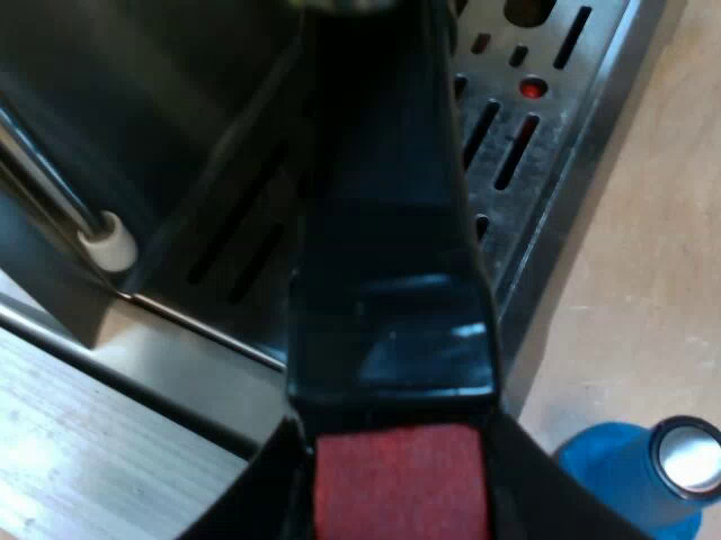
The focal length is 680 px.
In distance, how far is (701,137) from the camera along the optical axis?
322mm

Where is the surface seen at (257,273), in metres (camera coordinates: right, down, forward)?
(-0.038, -0.005, 0.233)

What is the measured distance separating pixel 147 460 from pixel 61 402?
0.117 feet

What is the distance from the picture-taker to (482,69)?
27.0 cm

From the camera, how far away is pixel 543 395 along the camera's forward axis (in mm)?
270

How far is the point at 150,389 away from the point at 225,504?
5.96 inches

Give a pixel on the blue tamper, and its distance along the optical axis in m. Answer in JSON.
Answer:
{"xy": [632, 478], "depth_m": 0.205}

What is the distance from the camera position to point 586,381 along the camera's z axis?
272 mm

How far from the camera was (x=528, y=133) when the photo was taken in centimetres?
25.7

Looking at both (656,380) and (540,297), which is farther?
(656,380)

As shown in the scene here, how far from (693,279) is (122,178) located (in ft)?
0.750

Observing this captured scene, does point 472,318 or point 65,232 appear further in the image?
point 65,232

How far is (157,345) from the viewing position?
225 mm

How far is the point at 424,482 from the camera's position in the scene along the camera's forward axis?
80 millimetres

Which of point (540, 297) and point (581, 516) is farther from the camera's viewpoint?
point (540, 297)

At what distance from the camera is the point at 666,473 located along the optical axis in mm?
188

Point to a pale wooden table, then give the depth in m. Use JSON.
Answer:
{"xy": [632, 281], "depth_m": 0.290}

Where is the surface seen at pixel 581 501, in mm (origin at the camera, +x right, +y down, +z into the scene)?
(24, 25, 79)

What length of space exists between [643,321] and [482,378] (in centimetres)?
22.5
